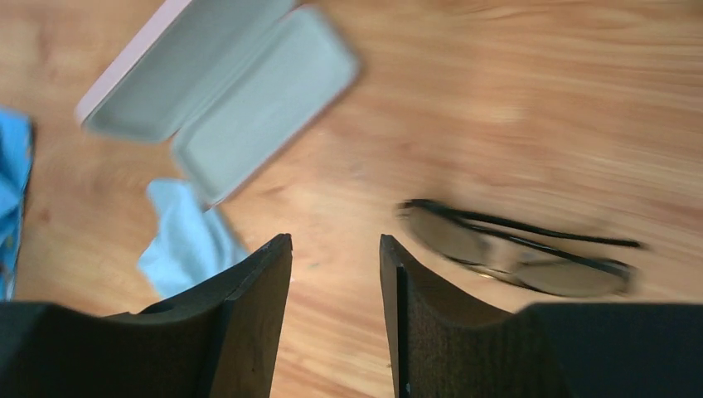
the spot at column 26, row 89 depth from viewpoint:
35.6 cm
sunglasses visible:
YES
